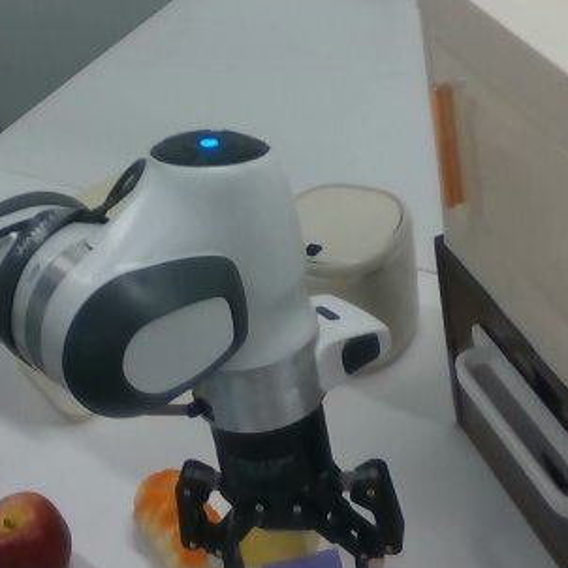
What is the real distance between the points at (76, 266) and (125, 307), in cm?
4.2
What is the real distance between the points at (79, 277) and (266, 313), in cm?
11.7
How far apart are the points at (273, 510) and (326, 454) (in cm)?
6.1
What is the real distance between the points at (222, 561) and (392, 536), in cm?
12.6
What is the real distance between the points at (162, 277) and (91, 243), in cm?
4.8
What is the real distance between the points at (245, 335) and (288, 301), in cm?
3.3
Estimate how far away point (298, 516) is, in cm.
74.9
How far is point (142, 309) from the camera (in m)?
0.601
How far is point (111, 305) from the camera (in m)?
0.600
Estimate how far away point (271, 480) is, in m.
0.718
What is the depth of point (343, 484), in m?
0.746
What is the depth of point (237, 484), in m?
0.731
